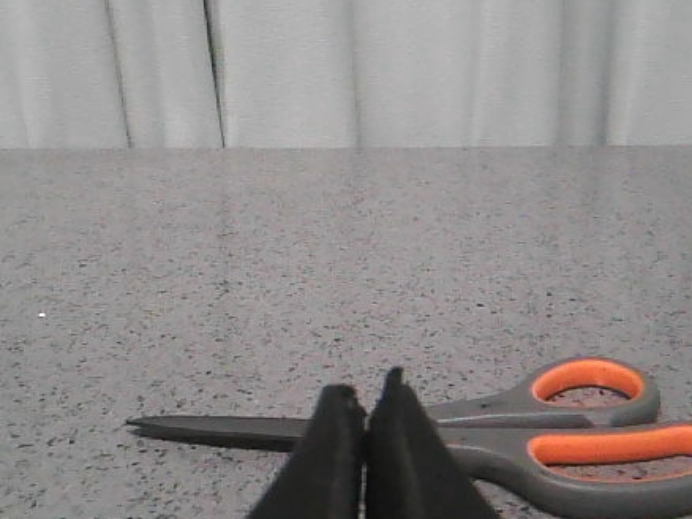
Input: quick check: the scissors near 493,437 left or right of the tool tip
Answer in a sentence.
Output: Horizontally, the scissors near 493,437 is offset from the gripper to the right.
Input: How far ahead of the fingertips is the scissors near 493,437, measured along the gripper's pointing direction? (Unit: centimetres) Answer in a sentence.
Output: Counting only the direction the gripper points, the scissors near 493,437 is ahead of the jaw tips by 11.9 cm.
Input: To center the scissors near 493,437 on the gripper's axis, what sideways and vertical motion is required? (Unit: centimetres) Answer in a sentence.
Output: The alignment correction needed for the scissors near 493,437 in the gripper's own frame is 4.4 cm to the right and 8.7 cm down.
